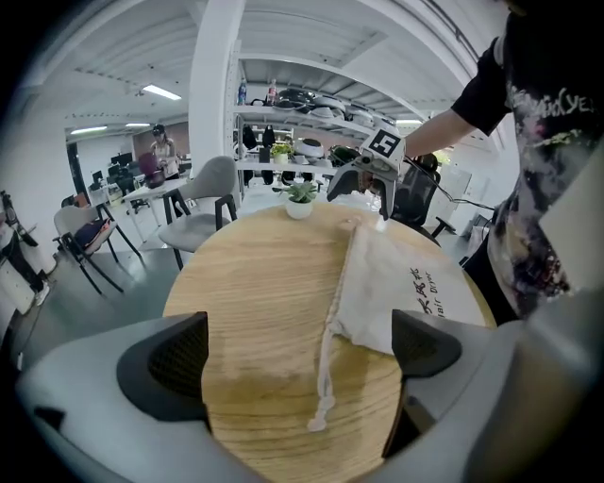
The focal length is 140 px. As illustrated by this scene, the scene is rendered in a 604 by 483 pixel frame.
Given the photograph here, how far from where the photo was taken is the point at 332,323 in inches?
5.18

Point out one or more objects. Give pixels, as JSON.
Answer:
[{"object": "slack knotted off-white drawstring", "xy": [325, 377]}]

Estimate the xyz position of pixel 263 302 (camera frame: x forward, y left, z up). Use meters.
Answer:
(0.154, 0.047, -0.067)

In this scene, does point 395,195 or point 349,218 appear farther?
point 395,195

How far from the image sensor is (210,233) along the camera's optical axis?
0.692 metres

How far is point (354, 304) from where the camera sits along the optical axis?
152mm

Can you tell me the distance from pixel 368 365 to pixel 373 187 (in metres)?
0.356

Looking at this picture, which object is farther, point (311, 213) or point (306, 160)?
point (306, 160)

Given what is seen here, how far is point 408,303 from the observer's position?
164 mm

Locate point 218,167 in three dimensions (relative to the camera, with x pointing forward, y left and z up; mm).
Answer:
(793, 572, 508)

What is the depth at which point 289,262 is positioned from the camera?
21.2cm

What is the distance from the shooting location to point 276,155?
40.67 inches

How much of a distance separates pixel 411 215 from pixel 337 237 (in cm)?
134.3

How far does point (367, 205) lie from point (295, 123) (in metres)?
1.283

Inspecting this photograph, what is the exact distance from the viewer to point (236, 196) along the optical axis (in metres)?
0.733

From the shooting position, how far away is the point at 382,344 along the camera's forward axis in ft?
0.374

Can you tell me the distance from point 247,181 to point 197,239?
4.057 feet

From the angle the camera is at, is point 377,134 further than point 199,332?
Yes
